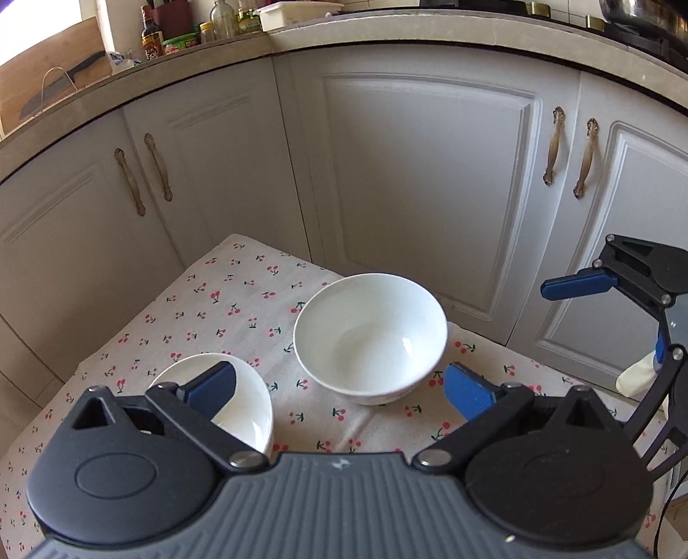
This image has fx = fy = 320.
sensor-to-surface at (218,297) distance (cm) ... 35
farther from viewpoint the surface at (382,222) vs the surface at (128,425) ... surface at (382,222)
lens-to-surface at (194,214) distance (cm) ... 62
estimated depth of the surface at (347,392) (cm) ... 19
the surface at (308,24) observed depth (cm) ... 45
